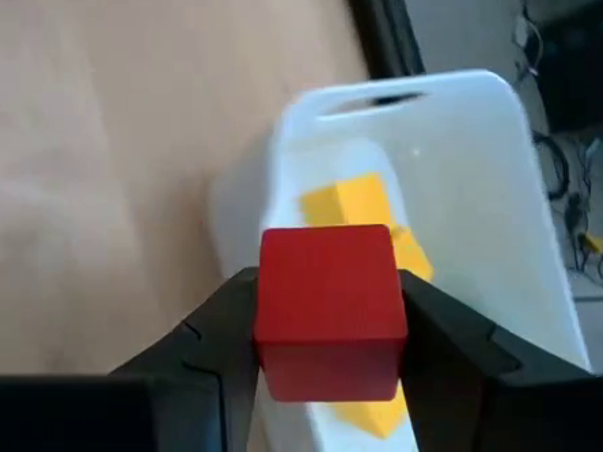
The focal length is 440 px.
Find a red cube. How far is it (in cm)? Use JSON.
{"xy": [332, 308], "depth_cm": 8.8}
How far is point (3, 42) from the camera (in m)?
0.168
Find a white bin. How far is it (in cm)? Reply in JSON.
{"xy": [499, 221], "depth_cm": 21.1}
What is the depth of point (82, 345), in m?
0.169
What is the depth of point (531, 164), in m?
0.195
